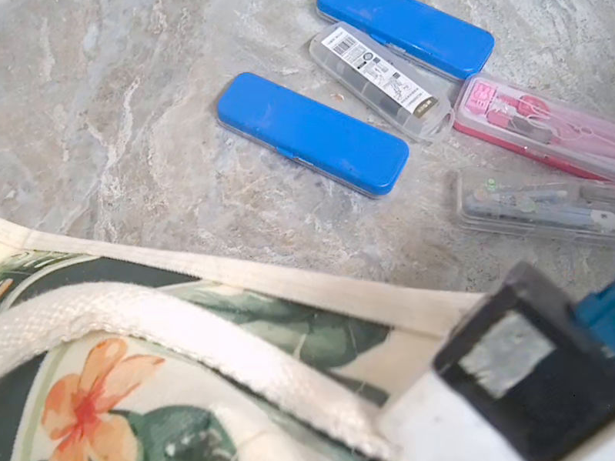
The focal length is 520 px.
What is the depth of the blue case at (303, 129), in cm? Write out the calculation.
Real size: about 15.9 cm
Edge pixels: (223, 92), (399, 174)
Size in the image = sqrt((399 - 223)^2 + (174 - 92)^2) = 194 px
Distance from the camera = focal length * real size / size in the image = 520 * 15.9 / 194 = 42.6 cm
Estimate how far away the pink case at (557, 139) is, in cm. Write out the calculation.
Real size: about 4.9 cm
Edge pixels: (548, 164), (570, 105)
Size in the image = sqrt((570 - 548)^2 + (164 - 105)^2) = 63 px
Distance from the camera = focal length * real size / size in the image = 520 * 4.9 / 63 = 40.4 cm
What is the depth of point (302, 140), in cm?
41.4
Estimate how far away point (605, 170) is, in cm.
39.3
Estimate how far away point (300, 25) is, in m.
0.475
